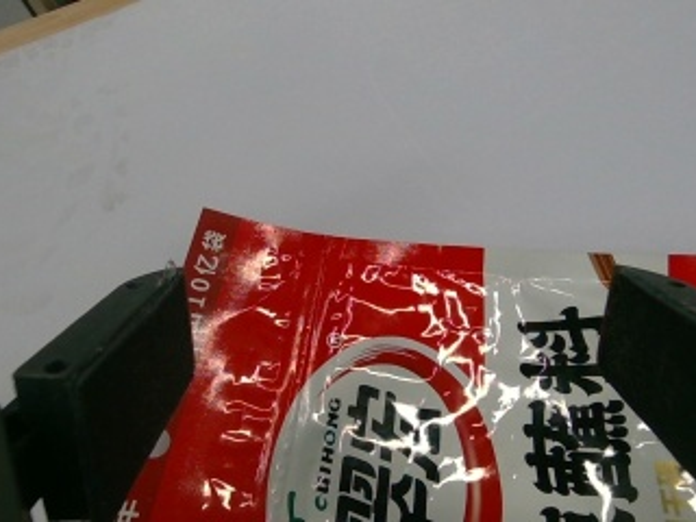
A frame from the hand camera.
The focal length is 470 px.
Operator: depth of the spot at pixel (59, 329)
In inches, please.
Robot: 7.2 inches
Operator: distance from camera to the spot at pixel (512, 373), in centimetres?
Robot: 14.6 centimetres
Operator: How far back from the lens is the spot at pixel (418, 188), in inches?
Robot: 8.0 inches
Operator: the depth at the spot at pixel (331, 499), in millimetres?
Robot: 130 millimetres
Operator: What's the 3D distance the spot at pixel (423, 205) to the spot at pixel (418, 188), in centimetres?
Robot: 1.0 centimetres
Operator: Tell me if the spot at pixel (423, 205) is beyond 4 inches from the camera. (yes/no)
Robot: yes
